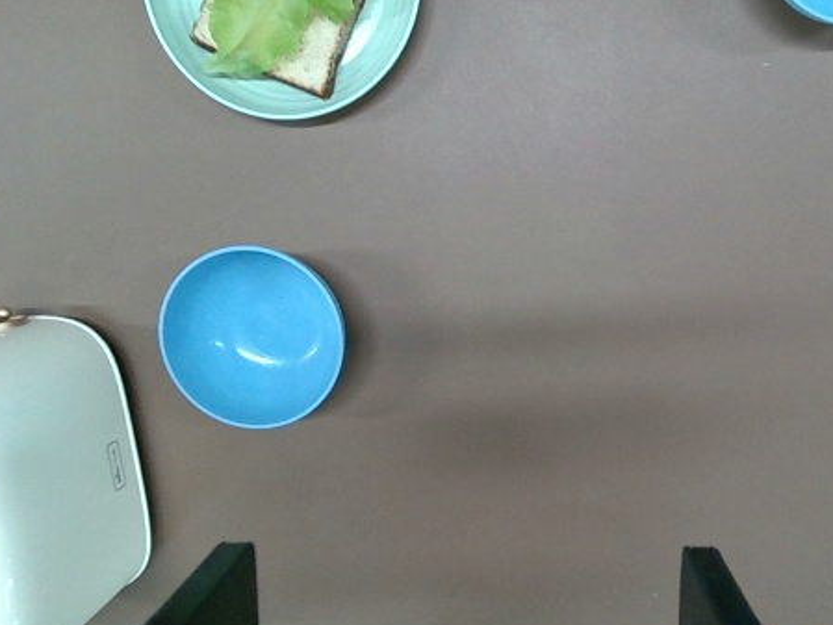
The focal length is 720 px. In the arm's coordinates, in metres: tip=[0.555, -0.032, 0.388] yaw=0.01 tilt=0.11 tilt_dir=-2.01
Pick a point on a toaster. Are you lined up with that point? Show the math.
Toaster: at (32, 484)
Going straight down, the gripper lands at: (529, 274)
Error right in the picture ≈ -0.316 m
Error up in the picture ≈ -0.111 m
Picture right, in the arm's axes = (cos(yaw), sin(yaw)) = (cos(0.01), sin(0.01)) = (1.000, 0.010)
Picture up, in the arm's axes = (-sin(yaw), cos(yaw)) = (-0.010, 1.000)
Move = error right × picture right + error up × picture up = -0.316 × (1.000, 0.010) + (-0.111) × (-0.010, 1.000) = (-0.315, -0.114) m
New position = tip + move = (0.555, -0.032) + (-0.315, -0.114) = (0.240, -0.146) m
Length of the move = √((-0.315)² + (-0.114)²) = 0.335 m
Lined up (within 0.02 m)? 0.335 ≥ 0.02, so no
